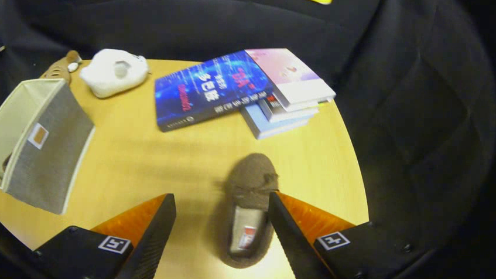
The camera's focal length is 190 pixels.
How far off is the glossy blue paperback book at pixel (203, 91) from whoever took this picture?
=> 42.6 cm
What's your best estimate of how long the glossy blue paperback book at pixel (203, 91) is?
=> 26.6 cm
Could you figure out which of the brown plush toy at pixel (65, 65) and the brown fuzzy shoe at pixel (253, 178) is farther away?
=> The brown plush toy
